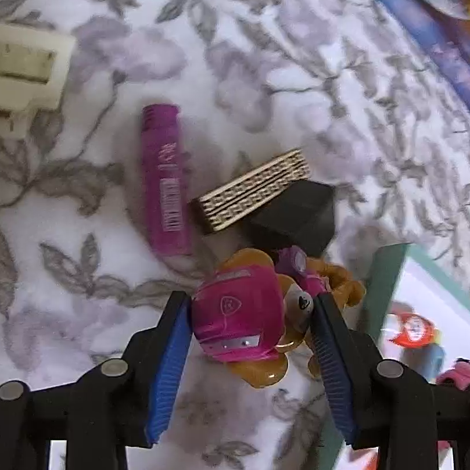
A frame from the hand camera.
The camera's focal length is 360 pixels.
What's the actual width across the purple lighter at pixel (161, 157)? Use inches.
0.8 inches.
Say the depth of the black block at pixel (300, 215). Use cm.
18.0 centimeters.
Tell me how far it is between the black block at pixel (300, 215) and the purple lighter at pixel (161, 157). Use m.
0.077 meters.
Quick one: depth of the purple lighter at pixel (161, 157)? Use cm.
17.7 centimeters.
